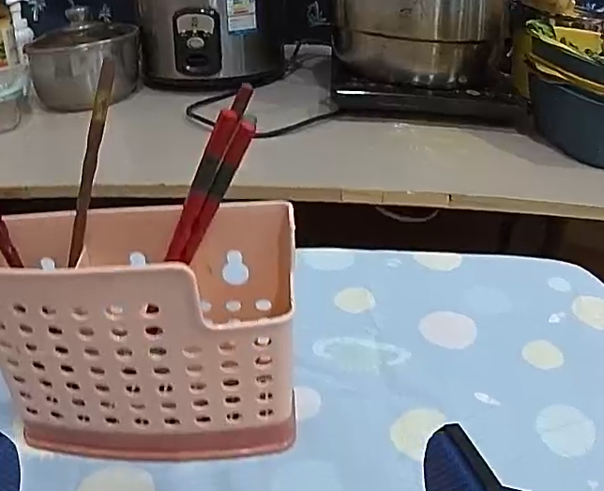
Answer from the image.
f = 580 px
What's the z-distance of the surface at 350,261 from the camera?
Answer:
~54.5 centimetres
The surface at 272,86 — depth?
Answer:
~91.8 centimetres
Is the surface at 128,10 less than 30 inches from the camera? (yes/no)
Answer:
no
